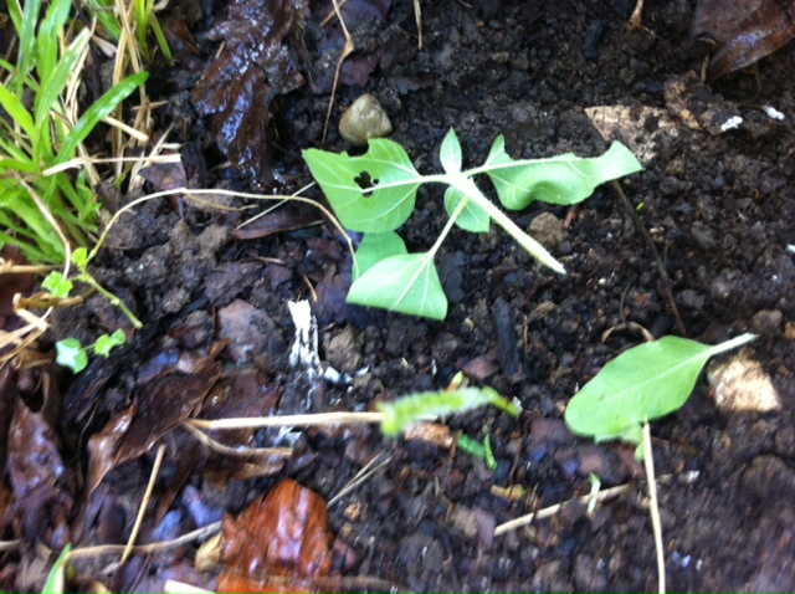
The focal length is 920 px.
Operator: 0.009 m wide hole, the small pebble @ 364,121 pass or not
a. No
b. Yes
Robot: a
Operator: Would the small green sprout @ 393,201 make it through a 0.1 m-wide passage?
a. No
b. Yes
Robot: b
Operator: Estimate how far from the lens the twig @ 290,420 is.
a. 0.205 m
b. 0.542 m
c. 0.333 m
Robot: c
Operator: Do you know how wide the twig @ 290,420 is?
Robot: 0.004 m
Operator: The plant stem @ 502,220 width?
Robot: 0.005 m
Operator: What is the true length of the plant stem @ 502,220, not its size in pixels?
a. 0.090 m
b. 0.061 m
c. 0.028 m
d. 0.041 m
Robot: b
